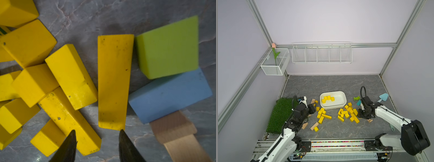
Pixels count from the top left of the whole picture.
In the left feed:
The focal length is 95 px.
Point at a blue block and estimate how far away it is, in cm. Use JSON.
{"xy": [169, 94], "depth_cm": 8.3}
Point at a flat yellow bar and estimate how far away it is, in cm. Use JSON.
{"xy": [114, 82], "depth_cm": 8.9}
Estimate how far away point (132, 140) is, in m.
0.12
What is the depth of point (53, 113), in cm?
11.6
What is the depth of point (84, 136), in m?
0.12
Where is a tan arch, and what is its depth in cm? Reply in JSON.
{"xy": [175, 131], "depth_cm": 7.7}
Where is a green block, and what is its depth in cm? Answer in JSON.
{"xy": [168, 48], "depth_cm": 6.0}
